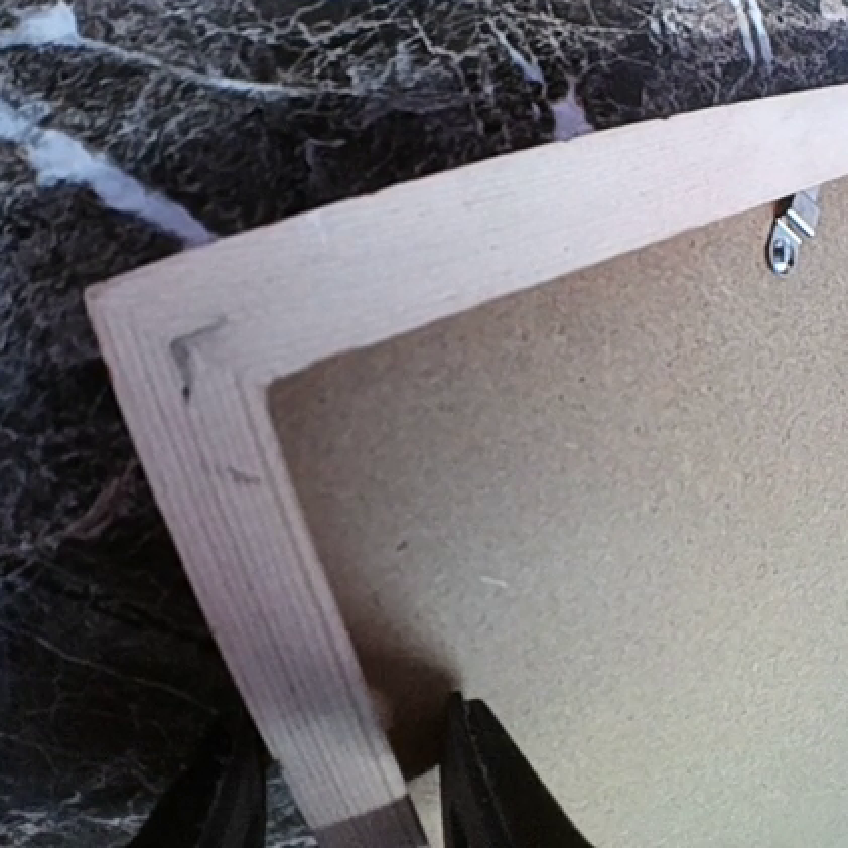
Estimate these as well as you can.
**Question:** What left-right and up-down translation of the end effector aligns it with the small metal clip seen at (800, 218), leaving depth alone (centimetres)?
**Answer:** To face the small metal clip seen at (800, 218) head-on, the hand should translate 8.2 centimeters right and 6.9 centimeters up.

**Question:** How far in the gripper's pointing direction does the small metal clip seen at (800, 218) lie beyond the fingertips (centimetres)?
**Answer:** Along the tool axis, the small metal clip seen at (800, 218) sits beyond the tool tip by 4.5 centimeters.

